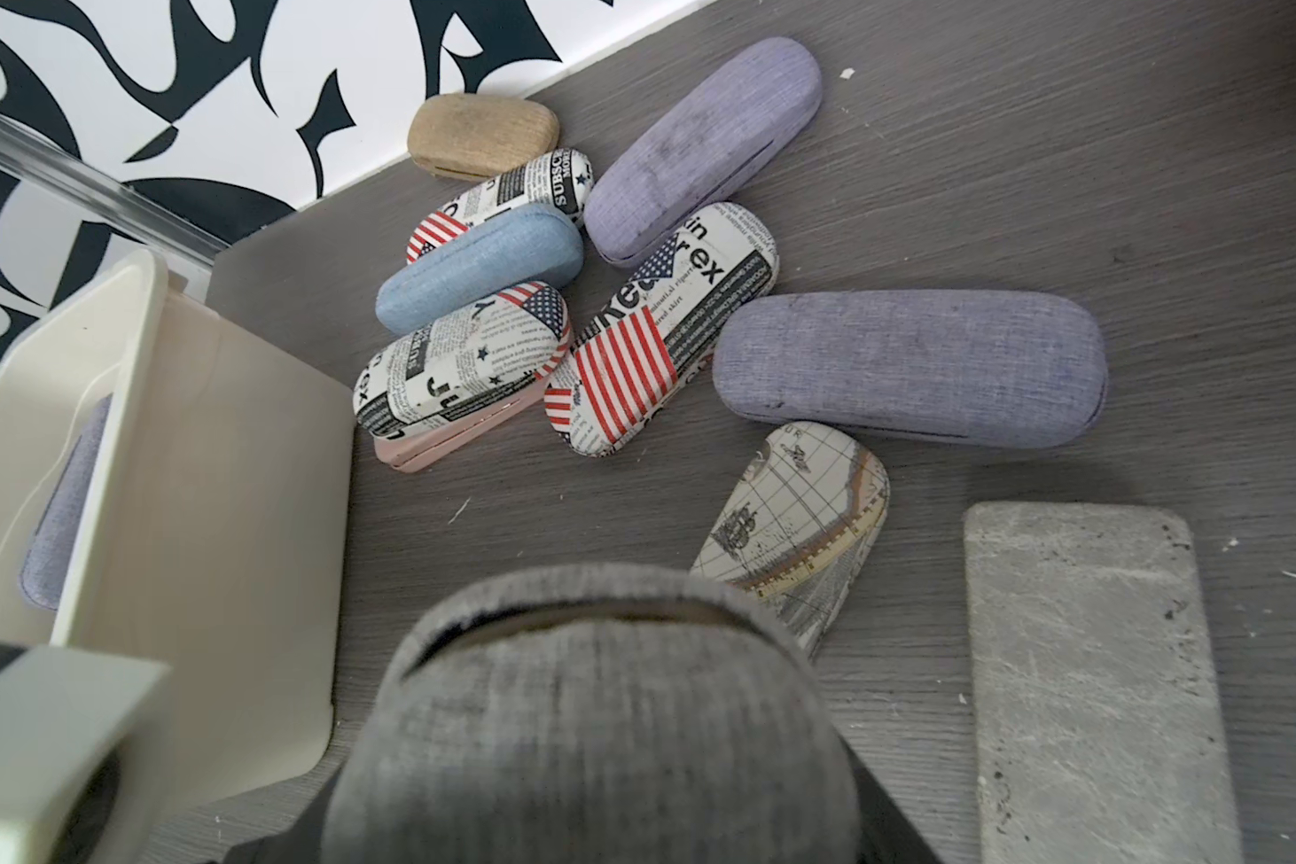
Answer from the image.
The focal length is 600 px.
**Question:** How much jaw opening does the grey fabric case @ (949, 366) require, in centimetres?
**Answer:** 6.1 centimetres

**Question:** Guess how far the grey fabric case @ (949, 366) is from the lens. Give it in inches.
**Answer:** 9.6 inches

